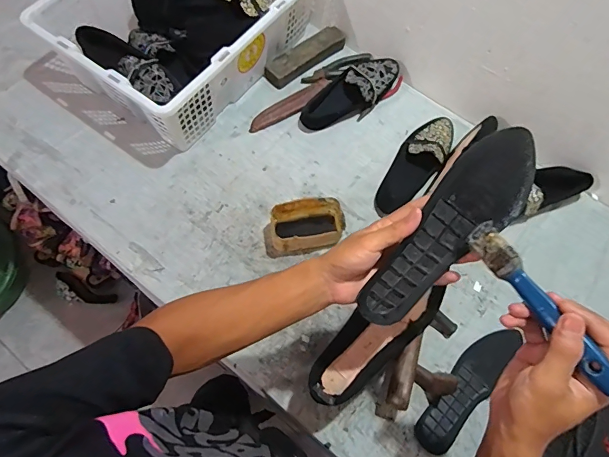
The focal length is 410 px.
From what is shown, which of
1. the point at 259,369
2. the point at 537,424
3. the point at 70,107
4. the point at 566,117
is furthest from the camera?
the point at 70,107

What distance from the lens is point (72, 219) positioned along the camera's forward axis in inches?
29.20

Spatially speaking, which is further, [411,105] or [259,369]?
[411,105]

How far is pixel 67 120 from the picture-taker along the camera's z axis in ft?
2.770

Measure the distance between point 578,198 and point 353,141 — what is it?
0.462 m

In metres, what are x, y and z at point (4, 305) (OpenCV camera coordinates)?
(-1.068, 0.275, 1.452)

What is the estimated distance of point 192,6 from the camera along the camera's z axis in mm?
837

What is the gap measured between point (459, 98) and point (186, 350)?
720 mm

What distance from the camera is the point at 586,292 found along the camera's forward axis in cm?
73.9

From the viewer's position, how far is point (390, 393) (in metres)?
0.611

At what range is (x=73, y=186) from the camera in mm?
777

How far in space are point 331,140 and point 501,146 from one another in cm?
48.5

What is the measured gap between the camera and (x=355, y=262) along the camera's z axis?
15.53 inches

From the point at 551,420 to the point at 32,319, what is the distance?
1.665 metres

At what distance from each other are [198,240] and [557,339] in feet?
1.927

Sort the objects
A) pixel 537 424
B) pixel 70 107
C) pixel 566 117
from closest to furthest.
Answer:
pixel 537 424 → pixel 566 117 → pixel 70 107

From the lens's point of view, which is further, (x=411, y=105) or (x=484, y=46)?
(x=411, y=105)

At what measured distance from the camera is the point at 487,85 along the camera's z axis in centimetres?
78.1

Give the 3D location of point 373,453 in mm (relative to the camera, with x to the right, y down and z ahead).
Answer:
(106, 343, 624)

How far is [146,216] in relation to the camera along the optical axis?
758 millimetres

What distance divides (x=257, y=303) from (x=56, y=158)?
0.619 m

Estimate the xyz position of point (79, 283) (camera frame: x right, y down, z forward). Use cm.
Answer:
(-79.1, 19.3, 143.9)
